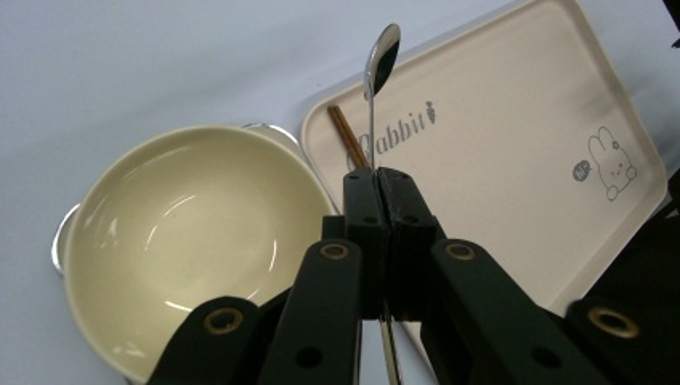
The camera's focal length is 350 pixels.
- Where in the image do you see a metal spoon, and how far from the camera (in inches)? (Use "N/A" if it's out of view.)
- (379,64), 7 inches
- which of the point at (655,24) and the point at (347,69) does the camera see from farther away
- The point at (655,24) is deeper.
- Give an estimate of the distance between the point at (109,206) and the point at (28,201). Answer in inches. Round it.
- Around 3 inches, point to point.
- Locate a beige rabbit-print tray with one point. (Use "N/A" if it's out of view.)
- (512,153)
